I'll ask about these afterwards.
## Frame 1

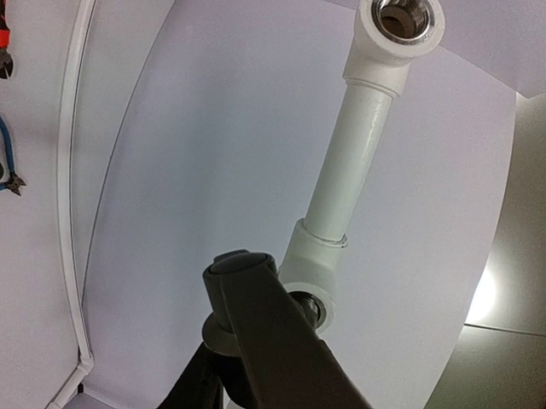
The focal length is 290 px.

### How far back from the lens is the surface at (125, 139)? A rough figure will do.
Looks like 58 cm.

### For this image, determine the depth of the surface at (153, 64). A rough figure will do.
Roughly 57 cm.

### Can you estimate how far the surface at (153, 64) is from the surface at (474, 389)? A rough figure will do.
My estimate is 126 cm.

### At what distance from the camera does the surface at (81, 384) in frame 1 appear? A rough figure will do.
I'd say 60 cm.

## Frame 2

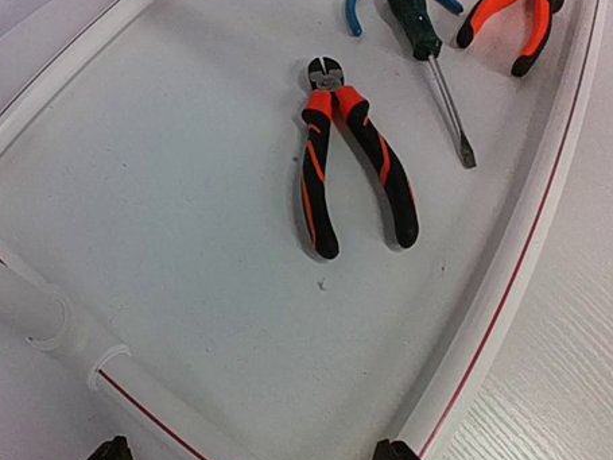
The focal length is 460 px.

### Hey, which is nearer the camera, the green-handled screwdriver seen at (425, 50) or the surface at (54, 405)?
Pretty sure it's the surface at (54, 405).

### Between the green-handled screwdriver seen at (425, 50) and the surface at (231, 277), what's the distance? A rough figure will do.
Close to 22 cm.

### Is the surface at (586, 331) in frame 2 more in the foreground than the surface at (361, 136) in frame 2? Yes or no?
Yes.

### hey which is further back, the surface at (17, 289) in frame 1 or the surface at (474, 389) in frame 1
It would be the surface at (474, 389) in frame 1.

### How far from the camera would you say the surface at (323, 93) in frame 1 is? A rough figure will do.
It's about 57 cm away.

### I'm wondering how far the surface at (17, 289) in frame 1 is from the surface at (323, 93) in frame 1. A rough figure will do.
Approximately 68 cm.

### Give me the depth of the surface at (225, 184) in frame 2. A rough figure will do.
Roughly 30 cm.

